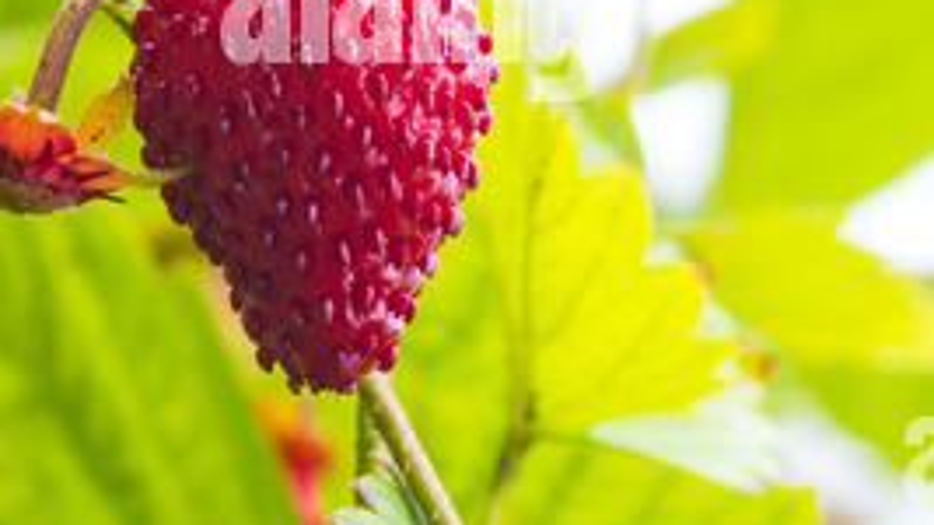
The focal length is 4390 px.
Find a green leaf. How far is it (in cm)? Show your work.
Pixel: (550, 306)
Opposite edges: (477, 509), (571, 117)
Apparent size = sqrt((571 - 477)^2 + (509 - 117)^2) = 403 px
Actual size ≈ 1.6 cm
Distance = focal length * actual size / apparent size = 4390 * 1.6 / 403 = 17.4 cm
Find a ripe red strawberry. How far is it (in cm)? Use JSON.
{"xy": [309, 99], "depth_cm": 14.2}
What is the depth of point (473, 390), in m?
0.181
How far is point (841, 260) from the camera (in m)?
0.200
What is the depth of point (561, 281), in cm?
17.3
